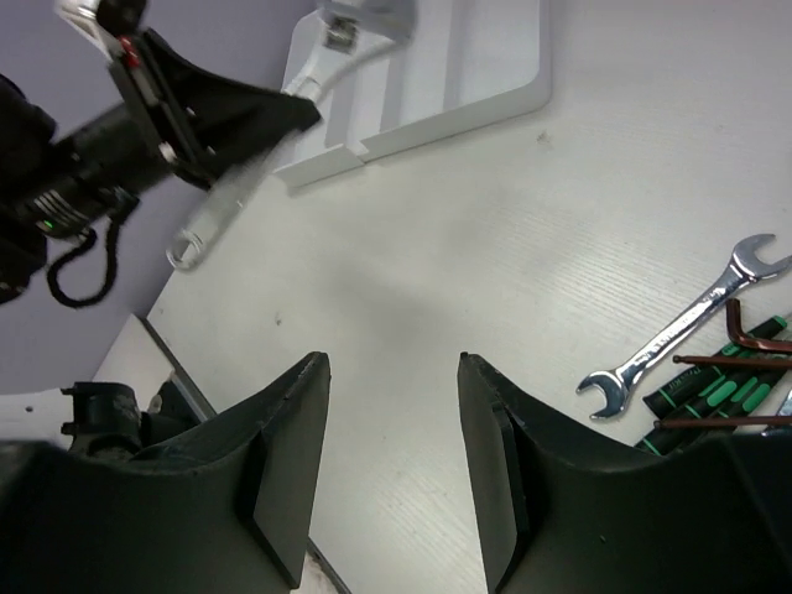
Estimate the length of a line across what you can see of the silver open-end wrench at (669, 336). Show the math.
True size ≈ 13.6 cm
Edge pixels: (603, 393), (760, 259)
Size in pixels = √((760 - 603)² + (393 - 259)²) = 206 px
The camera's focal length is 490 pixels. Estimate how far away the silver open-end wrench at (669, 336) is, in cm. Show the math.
Depth = focal length · true size / size in pixels = 490 · 13.6 / 206 = 32.3 cm
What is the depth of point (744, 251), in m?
0.328
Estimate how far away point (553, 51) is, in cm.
48.0
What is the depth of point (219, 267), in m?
0.694
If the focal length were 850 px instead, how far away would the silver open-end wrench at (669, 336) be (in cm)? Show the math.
Depth = focal length · true size / size in pixels = 850 · 13.6 / 206 = 56.1 cm
